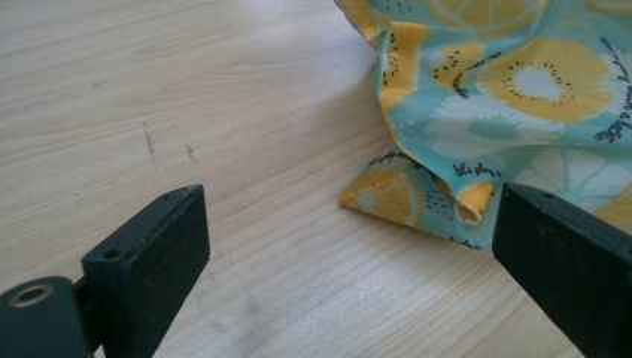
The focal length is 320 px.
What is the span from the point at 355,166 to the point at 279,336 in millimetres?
99

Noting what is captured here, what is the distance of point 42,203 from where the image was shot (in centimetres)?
17.4

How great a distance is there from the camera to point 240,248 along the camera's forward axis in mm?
160

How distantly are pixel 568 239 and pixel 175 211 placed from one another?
8.9cm

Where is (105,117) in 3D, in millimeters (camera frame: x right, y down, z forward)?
(-139, -41, 212)

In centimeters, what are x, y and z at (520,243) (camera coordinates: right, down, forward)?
(5.3, 1.7, 8.3)

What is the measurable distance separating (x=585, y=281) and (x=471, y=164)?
0.259 feet

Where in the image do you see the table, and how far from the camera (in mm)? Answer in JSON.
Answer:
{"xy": [187, 97], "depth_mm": 223}

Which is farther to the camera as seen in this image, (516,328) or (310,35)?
(310,35)

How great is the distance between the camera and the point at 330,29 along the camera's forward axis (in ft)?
0.895

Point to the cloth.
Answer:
[514, 90]

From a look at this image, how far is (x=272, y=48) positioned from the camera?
25.6 cm

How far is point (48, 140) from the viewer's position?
0.200 m

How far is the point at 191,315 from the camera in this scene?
14.1 cm

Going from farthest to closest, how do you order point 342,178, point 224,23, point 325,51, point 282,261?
point 224,23 → point 325,51 → point 342,178 → point 282,261

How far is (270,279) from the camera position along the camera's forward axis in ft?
0.495

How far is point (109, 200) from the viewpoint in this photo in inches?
6.90

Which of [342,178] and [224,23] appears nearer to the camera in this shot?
[342,178]

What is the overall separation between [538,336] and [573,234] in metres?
0.098
